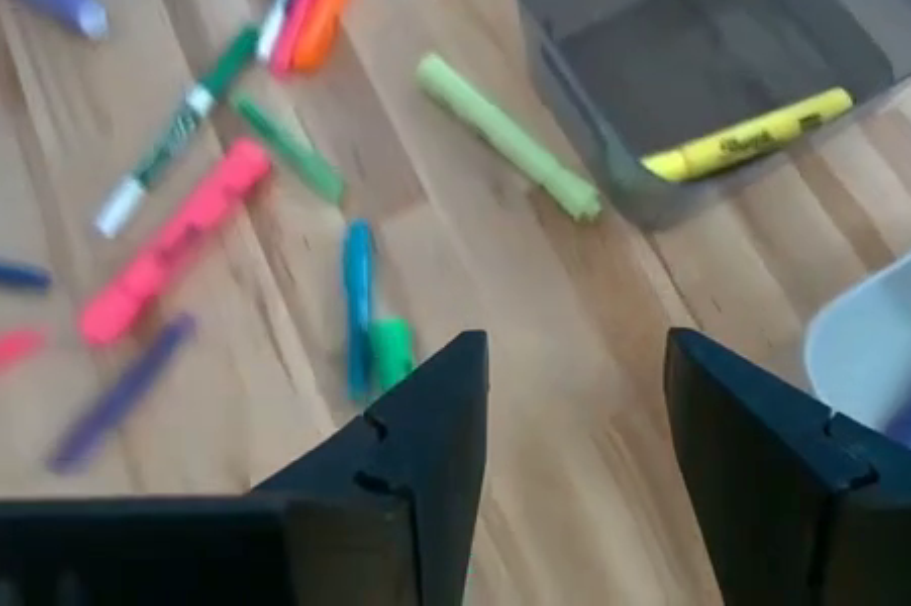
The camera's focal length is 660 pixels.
Question: Quick question: if the gripper goes left, does it move away from the yellow marker seen at 746,136?
Answer: Yes

Question: Relative to the light green marker seen at 505,136, which way is the yellow marker seen at 746,136 in the photo: right or left?
Answer: right

